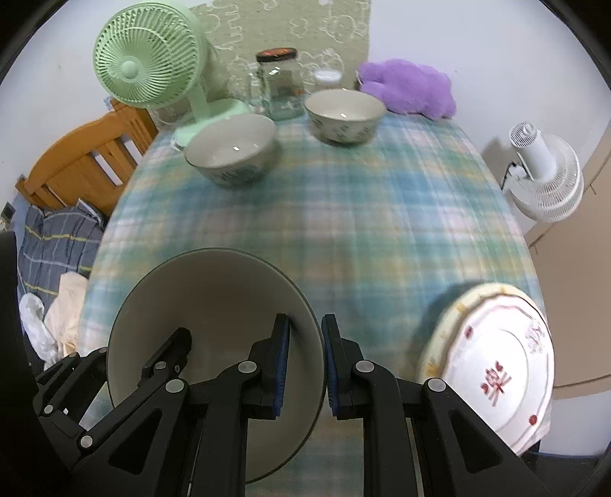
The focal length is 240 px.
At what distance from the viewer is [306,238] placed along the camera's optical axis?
0.27 m

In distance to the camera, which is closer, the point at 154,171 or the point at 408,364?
the point at 408,364

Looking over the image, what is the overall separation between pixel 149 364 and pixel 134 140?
2.149 ft

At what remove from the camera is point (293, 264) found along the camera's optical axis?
0.26m

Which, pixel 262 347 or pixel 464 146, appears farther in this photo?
pixel 464 146

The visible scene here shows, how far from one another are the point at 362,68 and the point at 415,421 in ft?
1.80

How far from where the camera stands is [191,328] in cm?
14.2

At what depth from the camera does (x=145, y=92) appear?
0.751ft

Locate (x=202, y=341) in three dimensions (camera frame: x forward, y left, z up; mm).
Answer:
(144, 70, -55)

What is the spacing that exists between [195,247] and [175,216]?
7.3 centimetres

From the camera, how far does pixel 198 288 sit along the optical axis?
5.30 inches

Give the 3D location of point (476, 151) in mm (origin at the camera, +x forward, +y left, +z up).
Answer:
(341, -347, 222)

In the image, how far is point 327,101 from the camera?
0.32m

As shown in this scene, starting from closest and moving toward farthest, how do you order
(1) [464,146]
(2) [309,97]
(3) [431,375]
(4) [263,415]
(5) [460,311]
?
(4) [263,415] < (3) [431,375] < (5) [460,311] < (2) [309,97] < (1) [464,146]

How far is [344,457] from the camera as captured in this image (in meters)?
0.17

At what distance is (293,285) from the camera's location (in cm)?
11.1

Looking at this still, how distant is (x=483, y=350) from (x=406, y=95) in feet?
1.50

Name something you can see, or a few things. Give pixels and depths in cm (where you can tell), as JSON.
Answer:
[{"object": "table", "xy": [344, 229], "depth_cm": 27.2}, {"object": "plate", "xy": [493, 367], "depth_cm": 16.4}, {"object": "medium bowl", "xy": [233, 153], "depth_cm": 31.0}, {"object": "small bowl", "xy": [344, 115]}]
